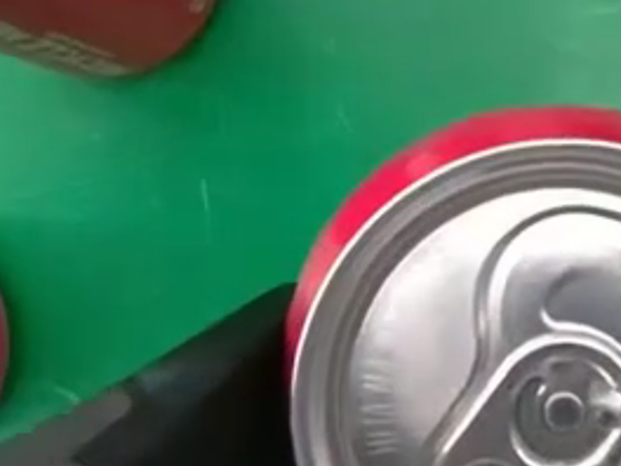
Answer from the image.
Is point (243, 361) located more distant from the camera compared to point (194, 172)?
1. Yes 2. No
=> 2
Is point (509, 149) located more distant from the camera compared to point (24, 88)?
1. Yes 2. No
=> 2
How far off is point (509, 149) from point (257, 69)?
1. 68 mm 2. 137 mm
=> 2
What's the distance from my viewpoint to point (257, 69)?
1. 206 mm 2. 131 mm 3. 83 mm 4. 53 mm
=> 1
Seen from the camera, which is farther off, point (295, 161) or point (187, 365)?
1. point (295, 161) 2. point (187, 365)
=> 1
